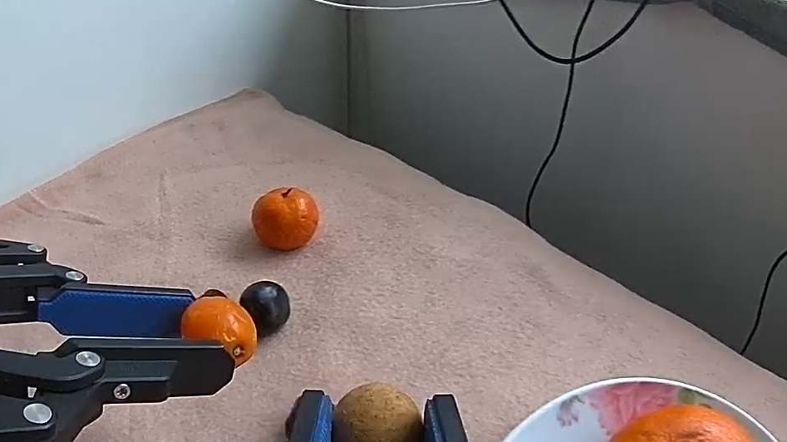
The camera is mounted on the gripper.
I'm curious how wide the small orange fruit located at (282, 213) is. 0.041 metres.
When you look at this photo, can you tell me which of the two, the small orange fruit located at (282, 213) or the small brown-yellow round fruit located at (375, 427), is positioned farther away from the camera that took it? The small orange fruit.
